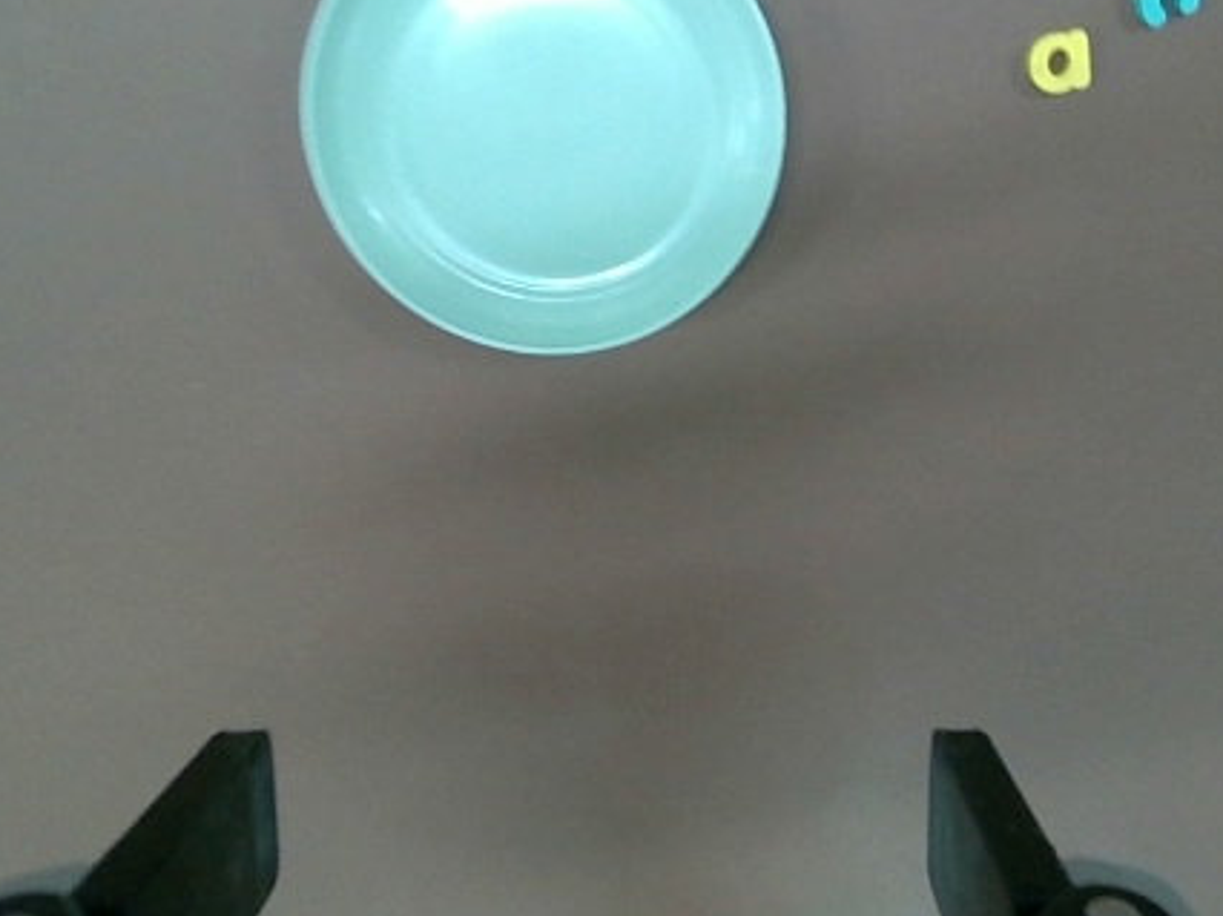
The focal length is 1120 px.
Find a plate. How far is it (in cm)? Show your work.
Pixel: (546, 99)
Endpoints: (302, 109), (785, 109)
Apparent size = 785 - 302 = 483 px
Real size: about 19.8 cm
Distance = focal length * real size / apparent size = 1120 * 19.8 / 483 = 45.9 cm
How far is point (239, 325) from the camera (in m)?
0.507
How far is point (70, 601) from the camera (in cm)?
54.7
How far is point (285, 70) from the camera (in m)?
0.475
